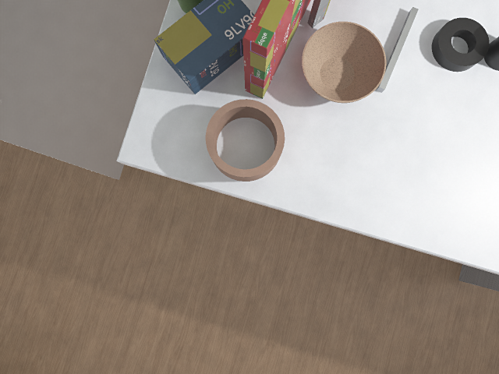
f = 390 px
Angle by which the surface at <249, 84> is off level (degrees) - 90 deg
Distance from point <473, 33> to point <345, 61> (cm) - 16.5cm
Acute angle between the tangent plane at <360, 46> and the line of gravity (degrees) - 38 deg
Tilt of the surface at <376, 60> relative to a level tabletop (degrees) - 62 deg
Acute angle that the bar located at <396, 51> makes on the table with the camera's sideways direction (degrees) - 66 deg
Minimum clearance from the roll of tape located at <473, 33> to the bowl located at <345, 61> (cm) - 8.2cm
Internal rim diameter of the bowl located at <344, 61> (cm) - 10.0cm
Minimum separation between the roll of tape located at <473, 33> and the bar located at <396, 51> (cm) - 3.5cm
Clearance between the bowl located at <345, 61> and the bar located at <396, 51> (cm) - 1.5cm
